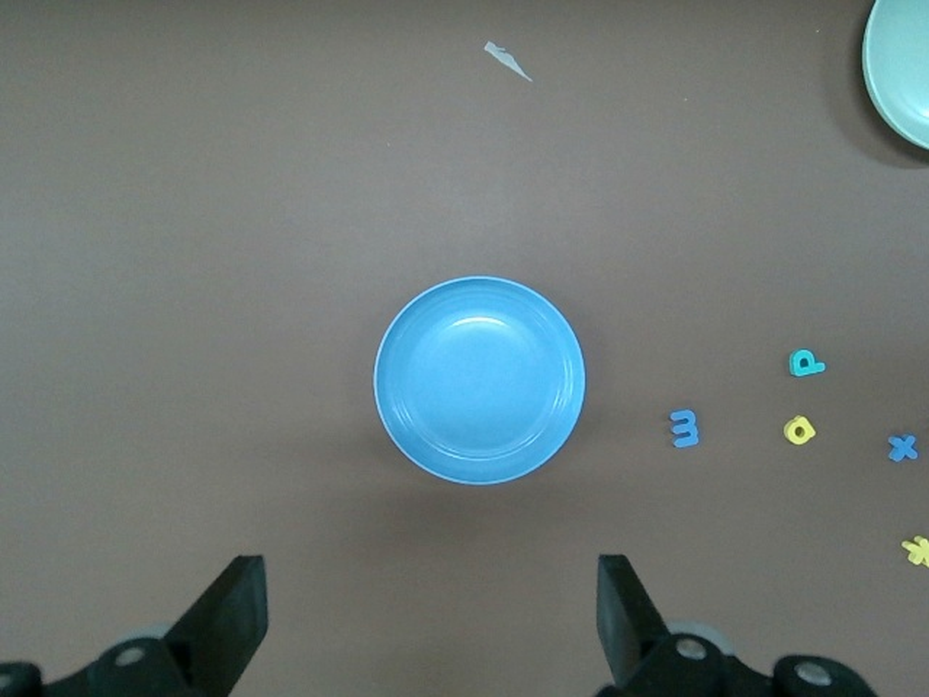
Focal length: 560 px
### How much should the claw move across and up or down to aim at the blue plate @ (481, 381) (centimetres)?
2.1 right, 0.3 up

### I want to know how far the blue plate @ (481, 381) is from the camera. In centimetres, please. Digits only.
55.1

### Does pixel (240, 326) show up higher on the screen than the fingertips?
yes

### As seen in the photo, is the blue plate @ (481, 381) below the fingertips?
no

